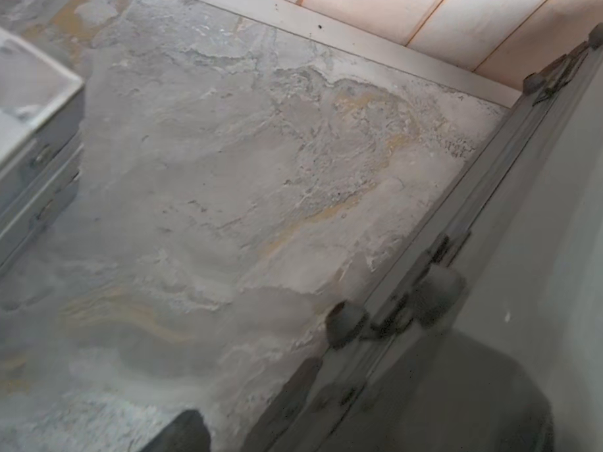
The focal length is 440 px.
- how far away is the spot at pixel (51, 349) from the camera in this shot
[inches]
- Around 6.1 in.
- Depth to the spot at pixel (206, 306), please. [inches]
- Around 6.8 in.
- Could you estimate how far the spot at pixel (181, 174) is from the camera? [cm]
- Around 18.2 cm.
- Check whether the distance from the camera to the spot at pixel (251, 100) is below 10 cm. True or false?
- False.
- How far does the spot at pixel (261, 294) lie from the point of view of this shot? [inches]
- Around 7.1 in.
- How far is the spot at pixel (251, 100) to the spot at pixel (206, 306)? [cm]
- Around 8.3 cm.
